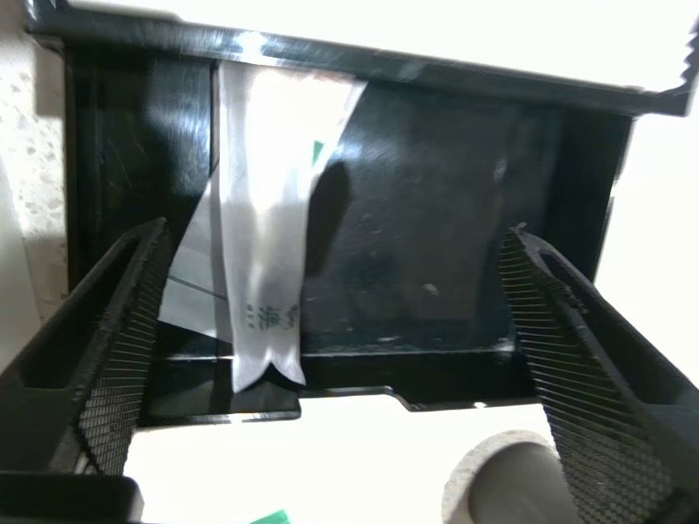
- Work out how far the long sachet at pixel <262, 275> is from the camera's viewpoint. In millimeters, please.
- Roughly 201 millimeters
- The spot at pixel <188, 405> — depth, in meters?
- Roughly 0.180 meters
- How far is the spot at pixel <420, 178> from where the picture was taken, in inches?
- Roughly 9.2 inches
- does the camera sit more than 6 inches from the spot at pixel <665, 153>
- Yes
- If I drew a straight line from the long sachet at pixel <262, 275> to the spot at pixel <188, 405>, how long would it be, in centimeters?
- Roughly 5.6 centimeters
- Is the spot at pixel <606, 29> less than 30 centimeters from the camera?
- Yes
